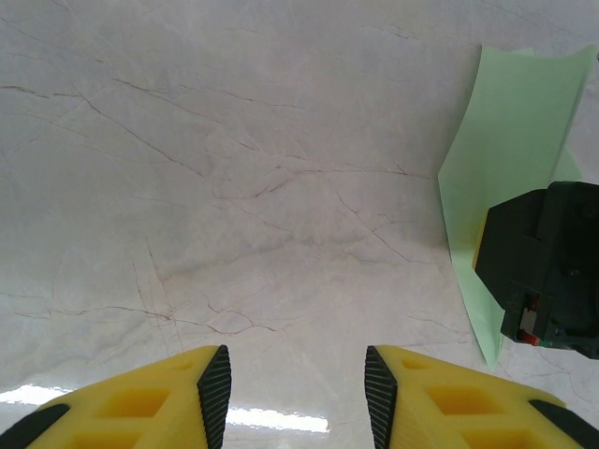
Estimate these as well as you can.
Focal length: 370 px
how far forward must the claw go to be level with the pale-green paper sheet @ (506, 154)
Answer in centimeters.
Roughly 17.0 centimeters.
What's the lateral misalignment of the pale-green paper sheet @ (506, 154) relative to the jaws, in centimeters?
14.1 centimeters to the right to line up with the pale-green paper sheet @ (506, 154).
